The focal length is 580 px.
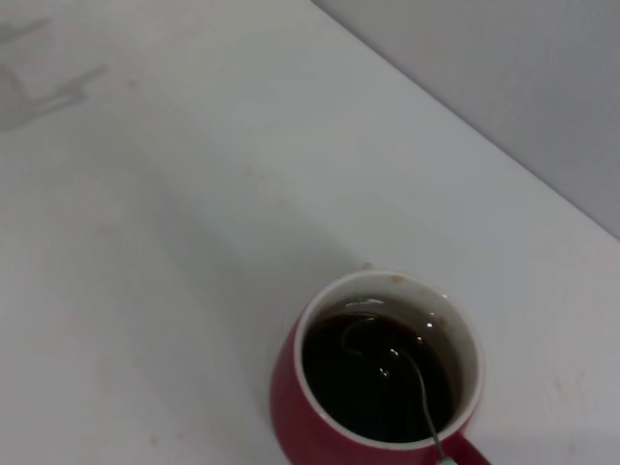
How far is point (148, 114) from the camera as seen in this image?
407 millimetres

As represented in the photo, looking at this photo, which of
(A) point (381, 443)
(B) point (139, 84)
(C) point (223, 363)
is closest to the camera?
(A) point (381, 443)

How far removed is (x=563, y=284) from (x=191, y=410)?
9.37 inches

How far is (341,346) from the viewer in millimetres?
305

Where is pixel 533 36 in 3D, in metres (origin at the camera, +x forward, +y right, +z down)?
(0.352, 0.129, -0.118)

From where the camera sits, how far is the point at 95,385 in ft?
1.00

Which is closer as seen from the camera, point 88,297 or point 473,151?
point 88,297

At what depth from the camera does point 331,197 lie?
1.271ft

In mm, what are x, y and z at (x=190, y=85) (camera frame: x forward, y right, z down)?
(427, -91, -107)

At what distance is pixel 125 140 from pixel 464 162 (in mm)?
234

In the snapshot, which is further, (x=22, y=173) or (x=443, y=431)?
(x=22, y=173)

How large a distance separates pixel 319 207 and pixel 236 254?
0.209 ft

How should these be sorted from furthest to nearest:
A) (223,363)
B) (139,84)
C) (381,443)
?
(139,84), (223,363), (381,443)

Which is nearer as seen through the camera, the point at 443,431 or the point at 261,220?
the point at 443,431

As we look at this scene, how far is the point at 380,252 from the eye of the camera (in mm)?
369

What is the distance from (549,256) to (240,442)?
0.744ft

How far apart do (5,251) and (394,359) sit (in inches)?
8.95

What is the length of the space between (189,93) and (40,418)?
23.7 cm

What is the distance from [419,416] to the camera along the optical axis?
0.937 feet

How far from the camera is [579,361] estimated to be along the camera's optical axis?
345mm

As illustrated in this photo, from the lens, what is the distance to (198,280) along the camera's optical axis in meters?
0.34

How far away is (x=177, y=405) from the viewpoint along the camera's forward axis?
0.30m

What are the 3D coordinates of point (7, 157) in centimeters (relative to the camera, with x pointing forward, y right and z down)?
(37.3, -19.5, -4.8)
